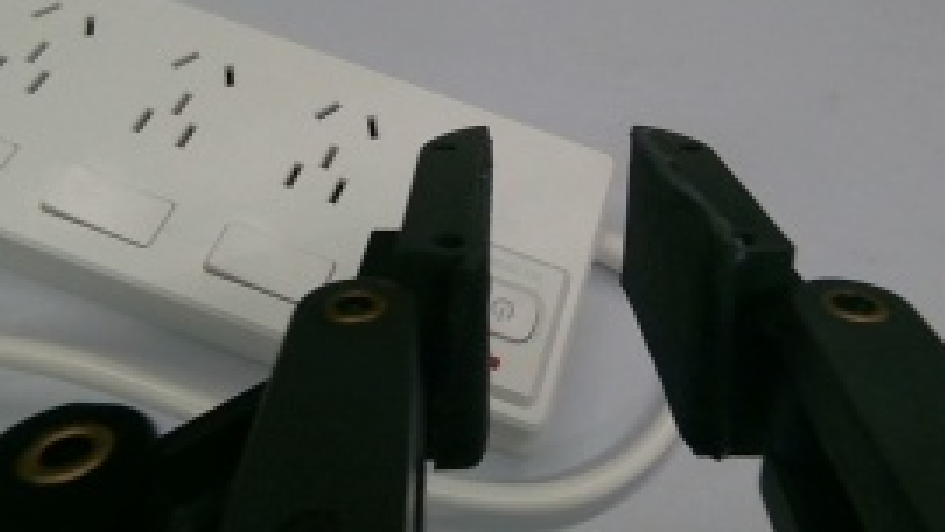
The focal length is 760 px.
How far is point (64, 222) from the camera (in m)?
0.188
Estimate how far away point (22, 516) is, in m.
0.054
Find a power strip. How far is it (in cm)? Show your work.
Pixel: (134, 148)
Edges: (137, 313), (239, 25)
Size in pixels = sqrt((239 - 137)**2 + (313 - 25)**2) = 306 px
Actual size ~ 8.9 cm
Distance = focal length * actual size / size in pixels = 760 * 8.9 / 306 = 22.1 cm
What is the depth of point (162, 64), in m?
0.218
